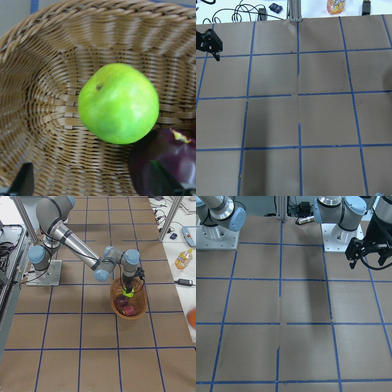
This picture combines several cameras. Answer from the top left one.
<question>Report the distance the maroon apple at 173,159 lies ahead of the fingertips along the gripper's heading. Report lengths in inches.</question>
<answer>Roughly 1.2 inches.</answer>
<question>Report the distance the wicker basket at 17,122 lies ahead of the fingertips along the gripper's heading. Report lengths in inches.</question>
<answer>Roughly 3.1 inches.</answer>
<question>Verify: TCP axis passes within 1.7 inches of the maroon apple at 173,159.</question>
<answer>No</answer>
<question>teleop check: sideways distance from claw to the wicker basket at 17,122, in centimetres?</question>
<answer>Best guess: 8.5 centimetres left.</answer>
